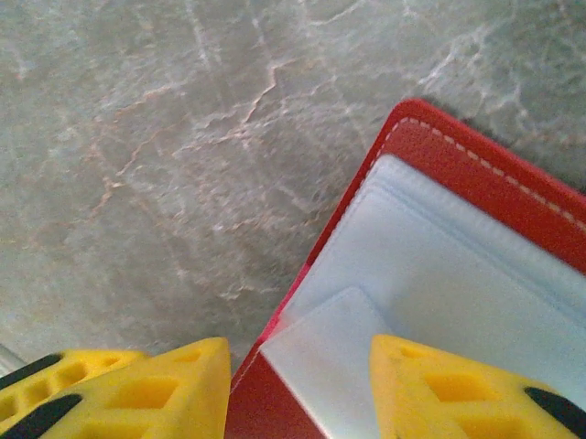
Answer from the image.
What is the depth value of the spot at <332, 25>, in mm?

The camera is 84 millimeters from the spot at <332, 25>.

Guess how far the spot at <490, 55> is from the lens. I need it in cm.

Estimated at 7.0 centimeters.

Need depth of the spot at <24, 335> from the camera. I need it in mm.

Roughly 353 millimeters.

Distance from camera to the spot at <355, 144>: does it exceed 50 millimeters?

Yes

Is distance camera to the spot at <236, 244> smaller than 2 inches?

No

